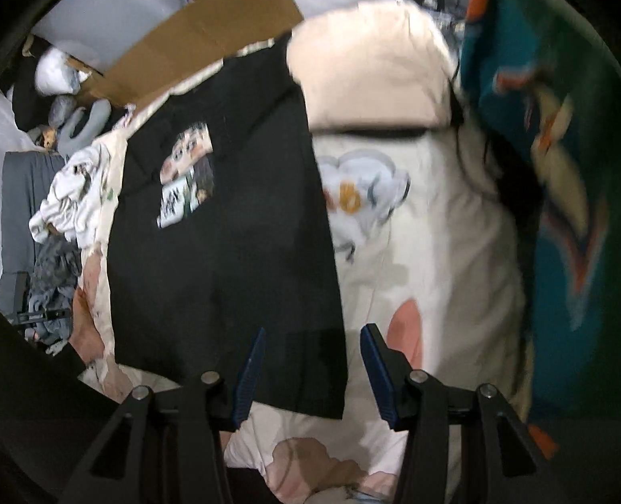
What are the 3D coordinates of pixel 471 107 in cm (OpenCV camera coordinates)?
(19.7, -18.2, 21.5)

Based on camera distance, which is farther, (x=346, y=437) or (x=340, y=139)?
(x=340, y=139)

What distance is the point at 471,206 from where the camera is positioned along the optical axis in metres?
0.212

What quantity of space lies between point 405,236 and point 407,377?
0.164m

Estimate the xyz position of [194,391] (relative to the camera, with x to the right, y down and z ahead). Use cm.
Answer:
(-3.8, 4.5, 6.4)

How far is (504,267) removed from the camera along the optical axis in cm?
19.4

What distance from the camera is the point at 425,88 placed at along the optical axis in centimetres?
21.1

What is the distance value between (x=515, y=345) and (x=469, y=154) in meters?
0.215

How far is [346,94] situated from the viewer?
232 mm

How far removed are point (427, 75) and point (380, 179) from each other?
0.496ft

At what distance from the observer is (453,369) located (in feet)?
0.582

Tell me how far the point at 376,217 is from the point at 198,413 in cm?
21.6

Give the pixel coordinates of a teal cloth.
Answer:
(551, 187)

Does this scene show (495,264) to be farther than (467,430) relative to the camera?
Yes

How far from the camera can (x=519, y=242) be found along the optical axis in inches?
7.81

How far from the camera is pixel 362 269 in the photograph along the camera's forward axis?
22.6cm

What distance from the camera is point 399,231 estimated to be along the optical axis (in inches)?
8.60

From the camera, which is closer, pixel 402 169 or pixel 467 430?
pixel 467 430
